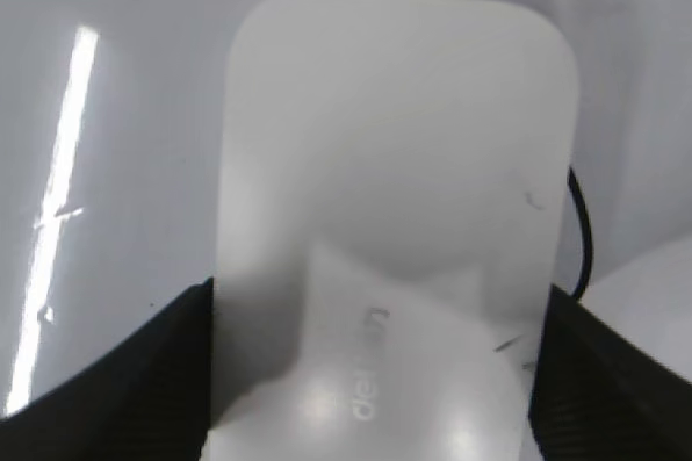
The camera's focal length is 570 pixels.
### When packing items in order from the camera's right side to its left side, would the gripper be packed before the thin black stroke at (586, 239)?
no

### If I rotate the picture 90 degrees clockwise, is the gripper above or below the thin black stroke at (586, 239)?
above

